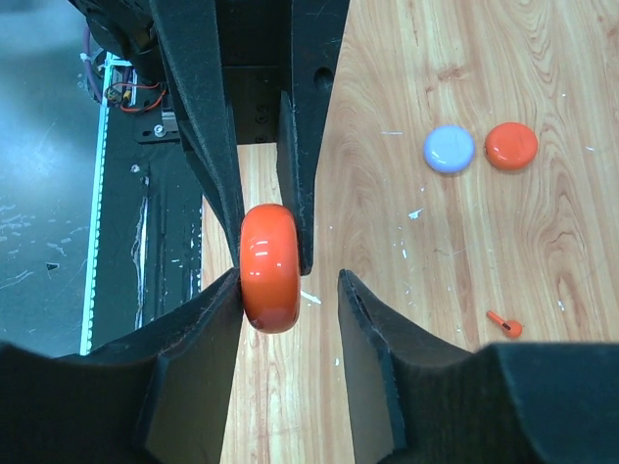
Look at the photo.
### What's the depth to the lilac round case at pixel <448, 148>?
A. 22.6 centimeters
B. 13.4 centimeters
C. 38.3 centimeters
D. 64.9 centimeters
C

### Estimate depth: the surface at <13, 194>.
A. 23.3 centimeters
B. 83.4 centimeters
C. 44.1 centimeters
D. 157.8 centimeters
C

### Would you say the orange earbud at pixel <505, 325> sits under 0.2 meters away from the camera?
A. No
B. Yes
A

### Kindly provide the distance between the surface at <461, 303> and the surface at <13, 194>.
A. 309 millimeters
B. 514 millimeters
B

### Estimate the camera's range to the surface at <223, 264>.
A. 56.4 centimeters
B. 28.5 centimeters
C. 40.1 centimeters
C

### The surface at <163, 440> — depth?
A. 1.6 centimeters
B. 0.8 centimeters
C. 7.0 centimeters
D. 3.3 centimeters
C

